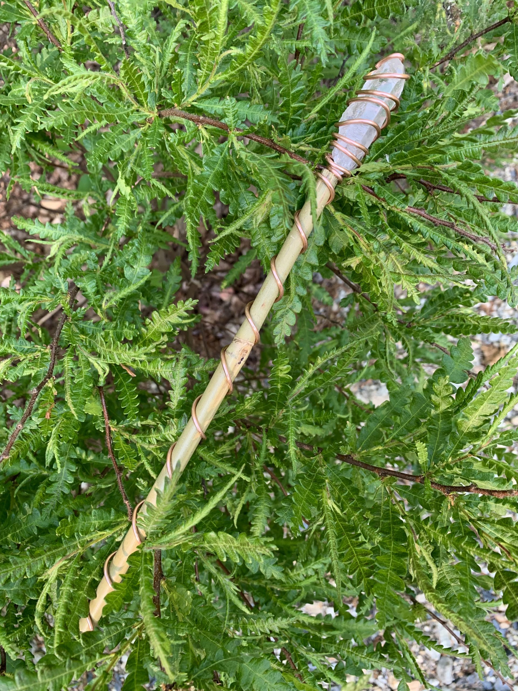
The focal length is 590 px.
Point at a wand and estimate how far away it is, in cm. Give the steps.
Position in the image: (270, 293)
Edge pixels: (79, 629), (398, 57)
Size in pixels = sqrt((398 - 79)^2 + (629 - 57)^2) = 655 px
Actual size ≈ 31.0 cm
Depth = focal length * actual size / size in pixels = 590 * 31.0 / 655 = 27.9 cm
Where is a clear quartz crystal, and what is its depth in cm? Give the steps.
Position in the image: (368, 114)
Edge pixels: (339, 165), (398, 58)
Size in pixels = sqrt((398 - 339)^2 + (165 - 58)^2) = 122 px
Actual size ≈ 5.6 cm
Depth = focal length * actual size / size in pixels = 590 * 5.6 / 122 = 27.1 cm
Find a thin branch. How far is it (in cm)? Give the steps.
Position in the image: (226, 128)
Edge pixels: (159, 110), (310, 162)
Size in pixels = sqrt((310 - 159)^2 + (162 - 110)^2) = 160 px
Actual size ≈ 7.5 cm
Depth = focal length * actual size / size in pixels = 590 * 7.5 / 160 = 27.7 cm
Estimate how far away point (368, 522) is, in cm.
29.3
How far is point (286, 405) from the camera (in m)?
0.327
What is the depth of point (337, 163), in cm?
27.3
